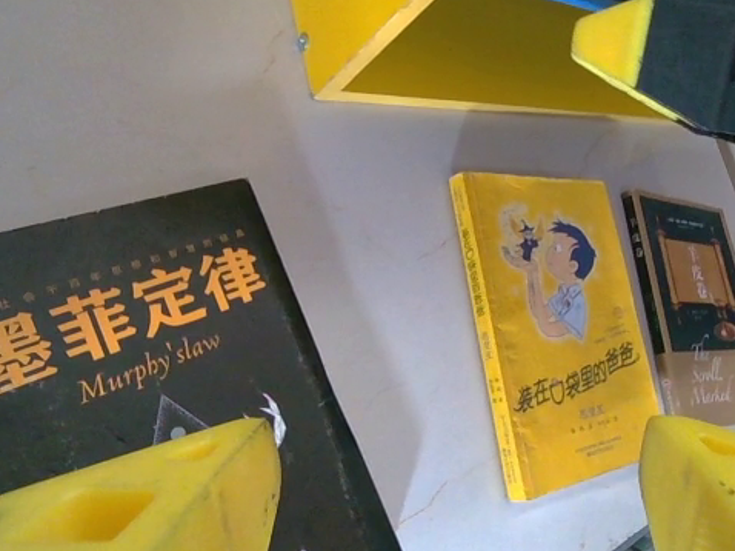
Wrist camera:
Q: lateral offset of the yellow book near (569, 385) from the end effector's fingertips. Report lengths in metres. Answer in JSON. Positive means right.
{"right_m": 0.077}
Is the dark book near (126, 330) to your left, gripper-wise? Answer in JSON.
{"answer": true}
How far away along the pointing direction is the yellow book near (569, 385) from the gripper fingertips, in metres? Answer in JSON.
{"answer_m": 0.249}
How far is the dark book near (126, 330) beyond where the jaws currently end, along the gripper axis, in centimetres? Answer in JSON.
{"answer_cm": 13.7}
